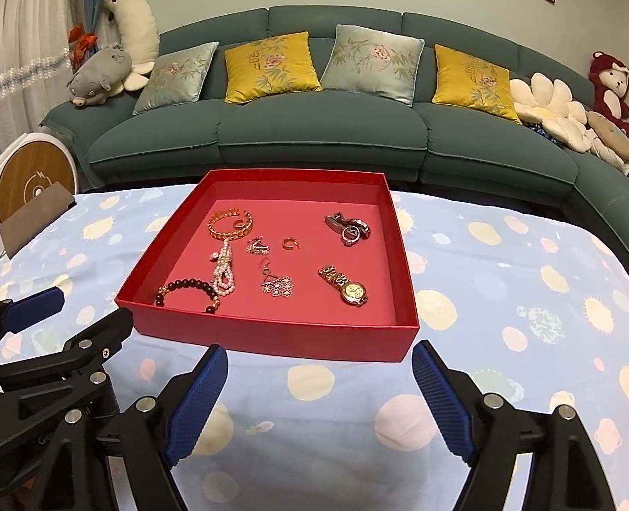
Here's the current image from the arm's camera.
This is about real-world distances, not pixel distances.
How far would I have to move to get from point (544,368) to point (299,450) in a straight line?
8.9 inches
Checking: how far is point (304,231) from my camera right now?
13.2 inches
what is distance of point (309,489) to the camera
5.3 inches
